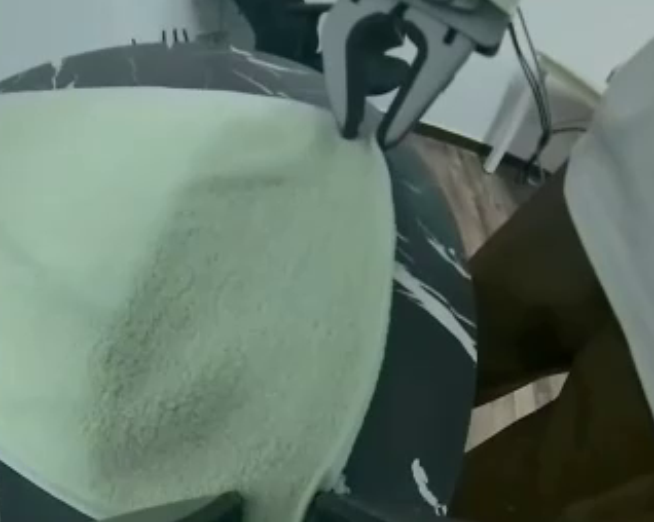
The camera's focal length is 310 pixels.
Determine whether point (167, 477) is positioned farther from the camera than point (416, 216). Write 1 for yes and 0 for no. 0
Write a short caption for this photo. Robot grippers hold a pale green cloth over a dark, marble-patterned table.
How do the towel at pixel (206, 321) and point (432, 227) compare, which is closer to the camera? Going with the towel at pixel (206, 321).
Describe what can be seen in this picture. A pale green, towel-like cloth lies over a dark round table with white marble-like streaks, with a grey gripper at its far edge, dark gripper tips at the bottom, and a wood-look floor to the right.
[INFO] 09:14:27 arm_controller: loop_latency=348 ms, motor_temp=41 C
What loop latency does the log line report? The log line reports a loop latency of 348 ms.
